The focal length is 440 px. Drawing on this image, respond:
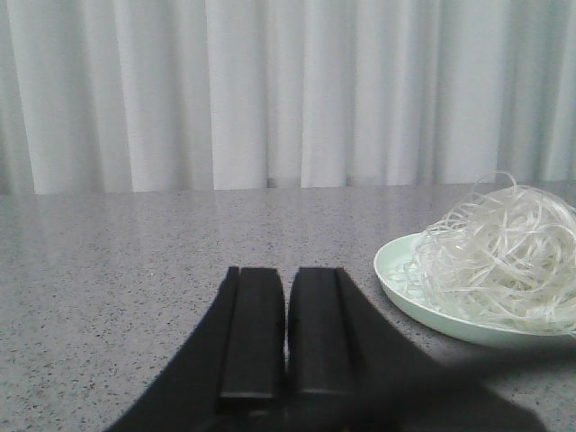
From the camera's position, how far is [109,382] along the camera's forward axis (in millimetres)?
269

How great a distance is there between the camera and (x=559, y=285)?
0.29 meters

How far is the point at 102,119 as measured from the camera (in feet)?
2.40

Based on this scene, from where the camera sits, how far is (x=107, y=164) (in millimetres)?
755

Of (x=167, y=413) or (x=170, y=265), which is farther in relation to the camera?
(x=170, y=265)

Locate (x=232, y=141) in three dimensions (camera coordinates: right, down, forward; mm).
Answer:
(-91, -88, 718)

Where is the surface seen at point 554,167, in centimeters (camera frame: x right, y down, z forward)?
(44.4, -4.7, 74.2)

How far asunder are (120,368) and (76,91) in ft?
1.85

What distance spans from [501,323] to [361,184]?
1.600 ft

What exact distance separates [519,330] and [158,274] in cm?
30.1

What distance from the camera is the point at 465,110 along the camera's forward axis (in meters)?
0.72

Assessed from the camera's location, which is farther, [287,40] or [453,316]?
[287,40]

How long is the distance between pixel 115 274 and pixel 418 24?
0.55m

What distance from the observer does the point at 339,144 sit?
727 millimetres

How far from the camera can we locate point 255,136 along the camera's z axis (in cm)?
72.5

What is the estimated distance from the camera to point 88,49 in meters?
0.70

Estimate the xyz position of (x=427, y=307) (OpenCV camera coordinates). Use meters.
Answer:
(0.104, 0.083, 0.332)

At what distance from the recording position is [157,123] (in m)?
0.72

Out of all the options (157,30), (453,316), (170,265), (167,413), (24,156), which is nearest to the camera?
(167,413)

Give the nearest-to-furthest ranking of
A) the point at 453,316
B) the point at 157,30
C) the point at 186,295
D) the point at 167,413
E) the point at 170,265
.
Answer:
the point at 167,413 < the point at 453,316 < the point at 186,295 < the point at 170,265 < the point at 157,30

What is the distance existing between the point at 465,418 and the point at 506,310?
0.26 metres

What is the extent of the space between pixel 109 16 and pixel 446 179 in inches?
23.78
